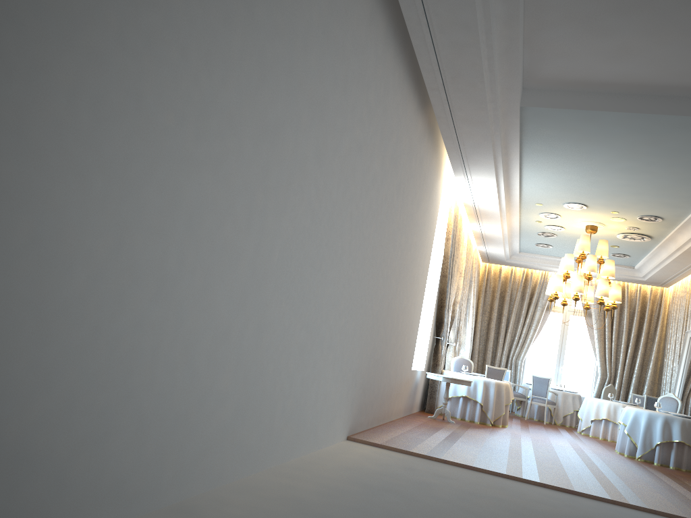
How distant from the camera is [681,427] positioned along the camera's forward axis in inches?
383

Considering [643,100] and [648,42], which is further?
[643,100]

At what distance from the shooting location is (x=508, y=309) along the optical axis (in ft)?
56.3

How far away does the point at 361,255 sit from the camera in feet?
20.1

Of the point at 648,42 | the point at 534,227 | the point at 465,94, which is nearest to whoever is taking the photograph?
the point at 648,42

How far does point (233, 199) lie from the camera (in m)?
3.45

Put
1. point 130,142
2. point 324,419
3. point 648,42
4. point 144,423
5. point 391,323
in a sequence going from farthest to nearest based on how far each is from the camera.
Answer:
point 391,323
point 648,42
point 324,419
point 144,423
point 130,142

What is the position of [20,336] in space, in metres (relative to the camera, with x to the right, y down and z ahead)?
(-1.15, 0.27, 2.12)

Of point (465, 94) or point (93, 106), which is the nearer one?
point (93, 106)

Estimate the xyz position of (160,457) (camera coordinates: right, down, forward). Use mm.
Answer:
(-955, 1028, 3095)

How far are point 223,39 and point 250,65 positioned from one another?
32cm

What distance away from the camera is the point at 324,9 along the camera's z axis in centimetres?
433

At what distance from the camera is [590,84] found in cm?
718

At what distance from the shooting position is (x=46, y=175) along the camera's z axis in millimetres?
2136

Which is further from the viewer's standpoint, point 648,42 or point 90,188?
point 648,42

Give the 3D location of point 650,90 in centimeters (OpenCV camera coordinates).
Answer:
(359, -199, 704)

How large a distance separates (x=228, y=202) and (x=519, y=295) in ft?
49.0

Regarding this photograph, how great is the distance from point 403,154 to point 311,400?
3379 mm

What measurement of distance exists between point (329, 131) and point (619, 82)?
4.15m

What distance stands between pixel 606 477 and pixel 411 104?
16.7ft

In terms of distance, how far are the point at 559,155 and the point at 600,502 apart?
5.10m

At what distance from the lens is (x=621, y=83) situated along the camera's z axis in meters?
7.03

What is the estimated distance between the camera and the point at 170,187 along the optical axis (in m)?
2.85
